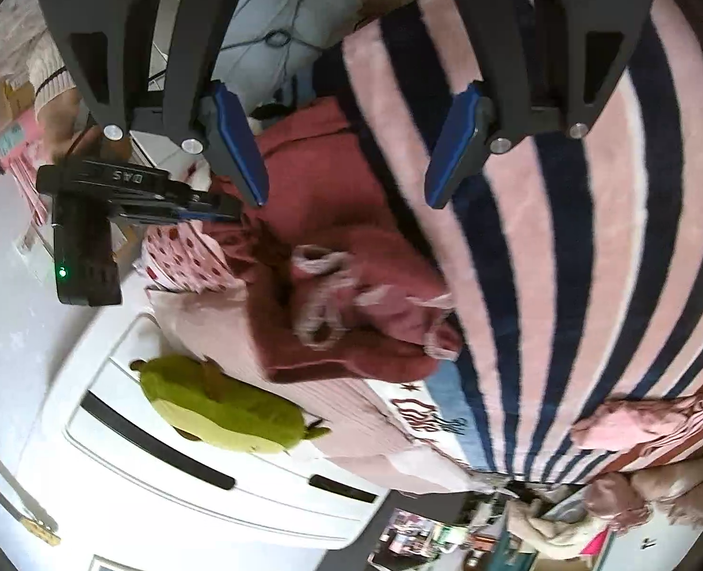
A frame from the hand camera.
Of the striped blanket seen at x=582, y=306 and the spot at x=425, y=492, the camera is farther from the spot at x=425, y=492.
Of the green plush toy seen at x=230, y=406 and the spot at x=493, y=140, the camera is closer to the spot at x=493, y=140.
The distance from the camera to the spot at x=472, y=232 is 19.5 centimetres.
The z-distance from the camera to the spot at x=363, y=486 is 112.3 centimetres.
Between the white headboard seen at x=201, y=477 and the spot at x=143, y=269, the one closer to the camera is the spot at x=143, y=269.
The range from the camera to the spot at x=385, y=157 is 17.7 centimetres.
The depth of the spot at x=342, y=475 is 103.3 centimetres.
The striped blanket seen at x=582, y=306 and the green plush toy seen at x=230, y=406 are 55.0 centimetres apart.
